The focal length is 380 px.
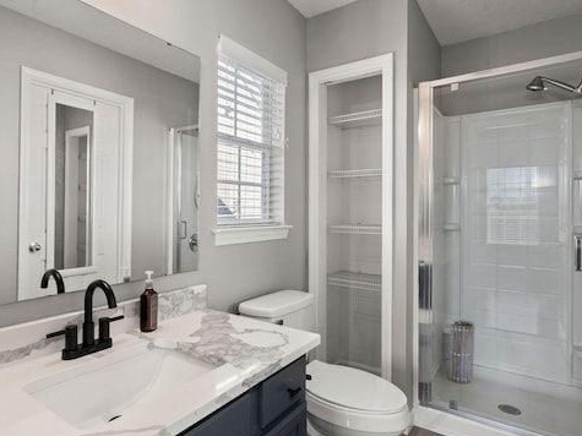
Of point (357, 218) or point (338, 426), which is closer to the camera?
point (338, 426)

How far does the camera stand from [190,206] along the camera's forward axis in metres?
1.63

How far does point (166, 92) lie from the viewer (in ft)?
4.92

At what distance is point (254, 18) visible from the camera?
2.08 m

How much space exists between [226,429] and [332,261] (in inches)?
75.8

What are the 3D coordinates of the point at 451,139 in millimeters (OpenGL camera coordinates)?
(995, 495, -2527)

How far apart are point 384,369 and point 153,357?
1.56 meters

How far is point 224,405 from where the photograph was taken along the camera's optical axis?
93 centimetres

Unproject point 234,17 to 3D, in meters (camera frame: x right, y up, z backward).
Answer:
(-0.29, 1.01, -1.93)

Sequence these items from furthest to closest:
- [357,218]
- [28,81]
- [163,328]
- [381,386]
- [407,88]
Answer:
1. [357,218]
2. [407,88]
3. [381,386]
4. [163,328]
5. [28,81]

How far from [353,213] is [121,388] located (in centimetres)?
214

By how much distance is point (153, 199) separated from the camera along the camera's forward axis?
57.0 inches

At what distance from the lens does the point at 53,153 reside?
3.59 ft

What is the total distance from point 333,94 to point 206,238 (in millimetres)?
1582

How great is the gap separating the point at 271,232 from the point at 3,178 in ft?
4.64

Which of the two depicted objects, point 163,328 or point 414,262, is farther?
point 414,262

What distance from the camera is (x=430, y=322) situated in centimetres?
243

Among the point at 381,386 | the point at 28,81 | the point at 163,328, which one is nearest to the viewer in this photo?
the point at 28,81

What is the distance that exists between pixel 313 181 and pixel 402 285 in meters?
0.85

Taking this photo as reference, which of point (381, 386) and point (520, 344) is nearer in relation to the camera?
point (381, 386)

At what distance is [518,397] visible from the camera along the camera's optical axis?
2439 mm

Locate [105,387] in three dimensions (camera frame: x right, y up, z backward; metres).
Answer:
(-0.55, -0.50, -1.07)

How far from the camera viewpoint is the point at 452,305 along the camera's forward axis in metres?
2.59
